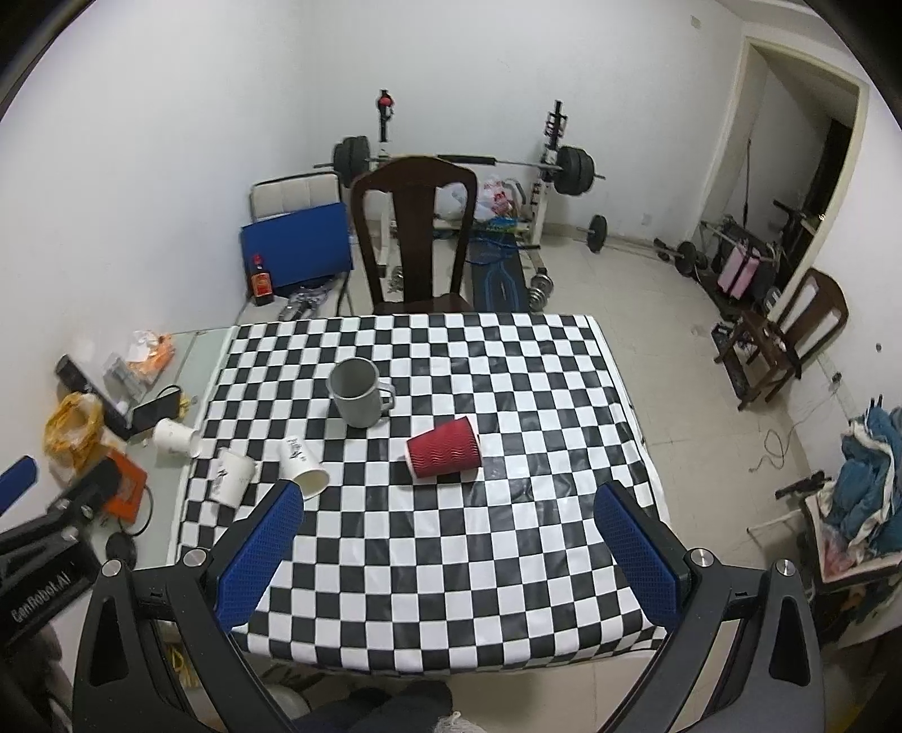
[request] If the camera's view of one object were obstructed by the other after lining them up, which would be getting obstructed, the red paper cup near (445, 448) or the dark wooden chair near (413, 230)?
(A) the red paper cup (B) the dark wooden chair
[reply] (B) the dark wooden chair
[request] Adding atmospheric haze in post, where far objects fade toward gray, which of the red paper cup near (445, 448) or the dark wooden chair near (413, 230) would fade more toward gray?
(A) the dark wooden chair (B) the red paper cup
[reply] (A) the dark wooden chair
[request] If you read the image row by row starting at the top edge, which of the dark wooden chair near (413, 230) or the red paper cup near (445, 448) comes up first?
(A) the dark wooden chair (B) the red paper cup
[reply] (A) the dark wooden chair
